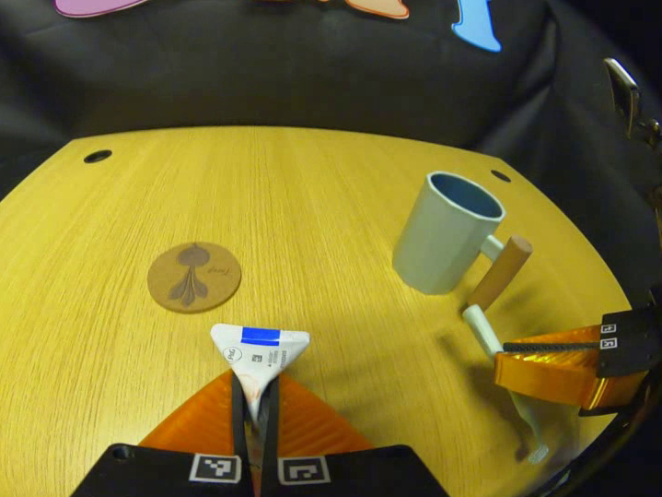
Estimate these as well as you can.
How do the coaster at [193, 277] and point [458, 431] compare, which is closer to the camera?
Point [458, 431].
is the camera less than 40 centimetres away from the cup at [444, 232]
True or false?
True.
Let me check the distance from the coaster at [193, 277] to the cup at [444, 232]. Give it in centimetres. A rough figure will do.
Approx. 21 centimetres.
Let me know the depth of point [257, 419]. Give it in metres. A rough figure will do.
Approx. 0.10 metres.
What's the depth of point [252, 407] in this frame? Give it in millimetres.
Approx. 105 millimetres.
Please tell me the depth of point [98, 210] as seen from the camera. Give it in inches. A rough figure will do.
Approx. 11 inches.
